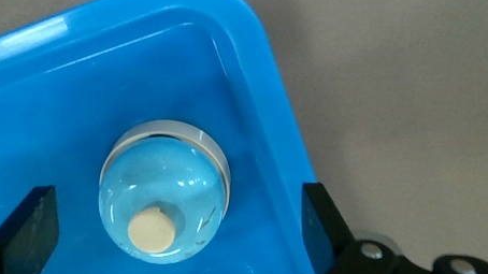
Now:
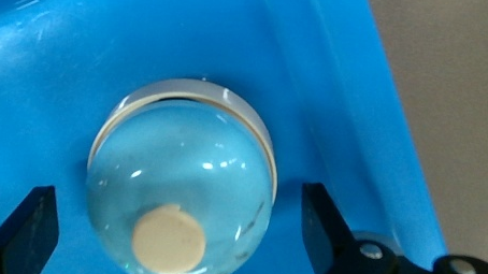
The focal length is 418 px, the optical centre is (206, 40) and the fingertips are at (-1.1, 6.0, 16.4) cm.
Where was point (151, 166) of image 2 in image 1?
[142, 182]
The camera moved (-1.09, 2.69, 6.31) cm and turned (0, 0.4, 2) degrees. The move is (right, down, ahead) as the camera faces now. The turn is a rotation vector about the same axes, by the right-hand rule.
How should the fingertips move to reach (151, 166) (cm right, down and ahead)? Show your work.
Same point in image 1: (142, 182)
Lens distortion: small
Corrected for the turn = (142, 182) rotated by (0, -0.4, -2) degrees = (144, 184)
Parallax in y = 184 - 166 = 18 px
Pixels from centre = 184 - 40 = 144 px
Depth = (focal length * move down - pixels from centre * move ahead) / parallax = (418 * 2.69 - 144 * 6.31) / 18 = (1124.42 - 908.64) / 18 = 215.78 / 18 = 12.0 cm
Right of the camera = (x - centre x) * depth / focal length = (151 - 206) * 12.0 / 418 = -1.6 cm
Down from the camera = (y - centre y) * depth / focal length = (166 - 40) * 12.0 / 418 = 3.6 cm
From the fingertips = (right, down, depth) - fingertips = (-1.6, 3.6, 12.0) - (-1.1, 6.0, 16.4) = (-0.5, -2.4, -4.4) cm
Is that point where the fingertips would close? no
